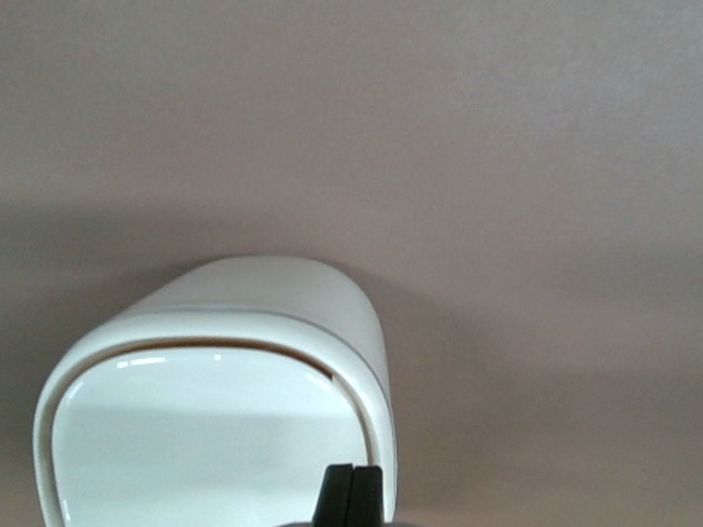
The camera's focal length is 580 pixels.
Which of the spot at pixel (367, 517) or the spot at pixel (640, 337) is the shorter distance from the camera?
A) the spot at pixel (640, 337)
B) the spot at pixel (367, 517)
=> B) the spot at pixel (367, 517)
Determine the distance from the spot at pixel (367, 517) to the spot at pixel (640, 337).
A) 54 cm
B) 26 cm
C) 239 cm
D) 114 cm
=> B) 26 cm
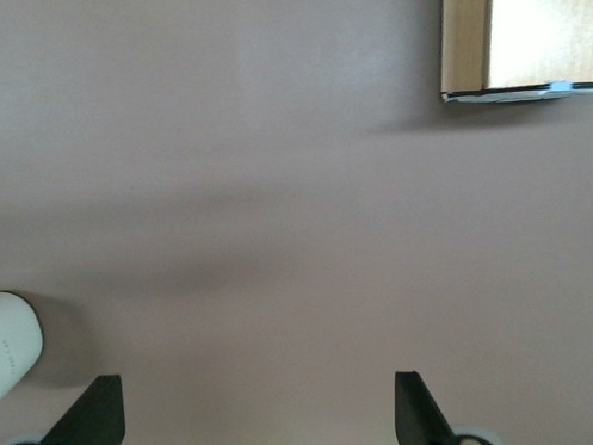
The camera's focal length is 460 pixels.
Determine the distance from the spot at pixel (561, 430) to the spot at pixel (17, 424).
A) 121 cm
B) 83 cm
=> B) 83 cm
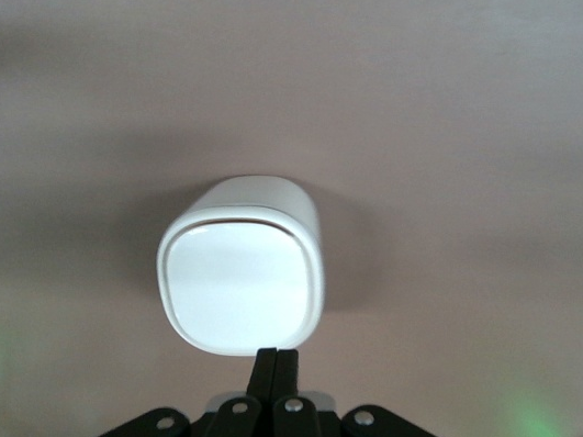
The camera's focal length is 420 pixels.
Determine the distance from the spot at pixel (220, 175) to the spot at pixel (463, 433).
A) 28 cm
B) 124 cm
C) 46 cm
D) 75 cm
=> C) 46 cm
